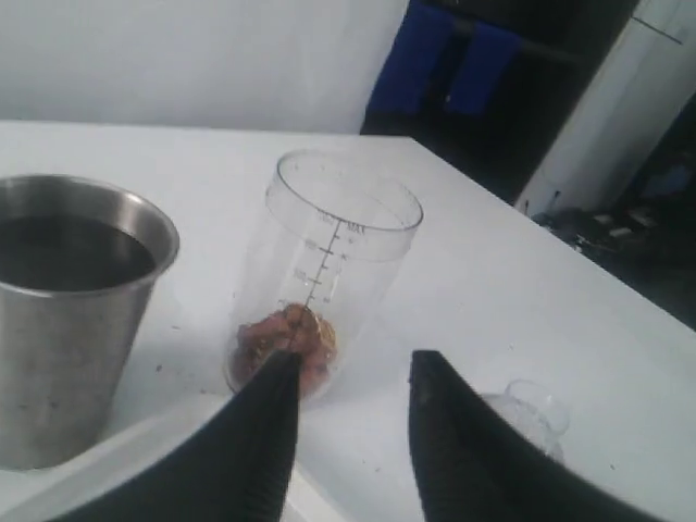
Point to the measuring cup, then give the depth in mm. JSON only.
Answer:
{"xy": [332, 262], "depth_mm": 278}

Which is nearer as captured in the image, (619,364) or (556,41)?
(619,364)

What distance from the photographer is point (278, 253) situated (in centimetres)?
28.7

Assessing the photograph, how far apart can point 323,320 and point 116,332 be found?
0.363 feet

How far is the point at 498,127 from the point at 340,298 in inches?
88.66

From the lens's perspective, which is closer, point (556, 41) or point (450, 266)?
point (450, 266)

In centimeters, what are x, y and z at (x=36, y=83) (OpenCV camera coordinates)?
(-33.1, -16.5, 57.7)

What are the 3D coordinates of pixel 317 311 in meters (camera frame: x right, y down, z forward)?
(-0.016, 0.041, 0.296)

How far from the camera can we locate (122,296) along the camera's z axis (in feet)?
0.697

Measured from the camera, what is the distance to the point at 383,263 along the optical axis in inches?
11.25

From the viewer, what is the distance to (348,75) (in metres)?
0.850

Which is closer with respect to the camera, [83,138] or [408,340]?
[408,340]

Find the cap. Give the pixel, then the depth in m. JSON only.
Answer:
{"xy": [524, 408], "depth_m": 0.321}

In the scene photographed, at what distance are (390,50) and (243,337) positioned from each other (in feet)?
2.224

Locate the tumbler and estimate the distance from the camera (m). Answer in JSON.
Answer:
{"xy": [71, 310], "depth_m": 0.203}

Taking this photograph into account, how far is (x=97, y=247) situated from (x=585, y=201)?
3.170 meters

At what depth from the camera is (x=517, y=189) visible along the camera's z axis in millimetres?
2558

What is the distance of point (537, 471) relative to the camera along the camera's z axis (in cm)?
7.2

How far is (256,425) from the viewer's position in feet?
0.273

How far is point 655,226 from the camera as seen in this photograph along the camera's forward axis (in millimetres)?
2967
